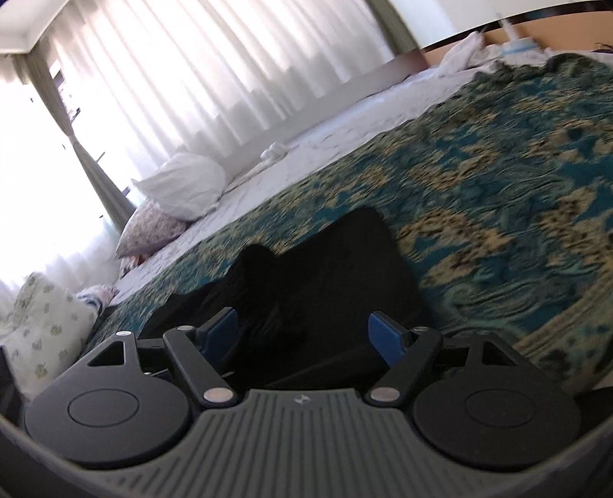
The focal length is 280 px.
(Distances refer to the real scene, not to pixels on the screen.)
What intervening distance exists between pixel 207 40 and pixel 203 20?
0.168 meters

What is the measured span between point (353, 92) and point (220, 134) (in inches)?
34.66

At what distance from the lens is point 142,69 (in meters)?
1.464

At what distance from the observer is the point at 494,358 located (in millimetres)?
69

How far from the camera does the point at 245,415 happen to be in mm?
49

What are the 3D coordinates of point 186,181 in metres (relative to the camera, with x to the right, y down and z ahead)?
(-0.542, -0.284, 1.226)

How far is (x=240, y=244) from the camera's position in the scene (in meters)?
0.537

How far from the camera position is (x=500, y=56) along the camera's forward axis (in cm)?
61.4

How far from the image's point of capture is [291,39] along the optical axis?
145.0cm

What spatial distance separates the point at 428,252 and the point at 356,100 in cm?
166.0

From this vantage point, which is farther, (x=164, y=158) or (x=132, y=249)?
(x=164, y=158)

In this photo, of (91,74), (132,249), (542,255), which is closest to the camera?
(542,255)

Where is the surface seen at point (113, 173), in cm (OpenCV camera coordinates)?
(-140.7, -51.0, 174.6)

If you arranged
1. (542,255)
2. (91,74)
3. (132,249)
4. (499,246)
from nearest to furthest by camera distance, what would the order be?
(542,255), (499,246), (132,249), (91,74)

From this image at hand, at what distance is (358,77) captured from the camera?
1.550m

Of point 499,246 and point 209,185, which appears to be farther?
point 209,185

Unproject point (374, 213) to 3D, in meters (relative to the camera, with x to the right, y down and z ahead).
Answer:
(0.077, -0.031, 0.301)

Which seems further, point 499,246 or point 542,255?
point 499,246

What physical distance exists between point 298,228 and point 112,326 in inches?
24.57

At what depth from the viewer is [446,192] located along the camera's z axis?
27.7cm

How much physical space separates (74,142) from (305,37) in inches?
70.12

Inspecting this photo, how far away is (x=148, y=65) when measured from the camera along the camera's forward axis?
145.6cm

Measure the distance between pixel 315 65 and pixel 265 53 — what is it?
1.063ft
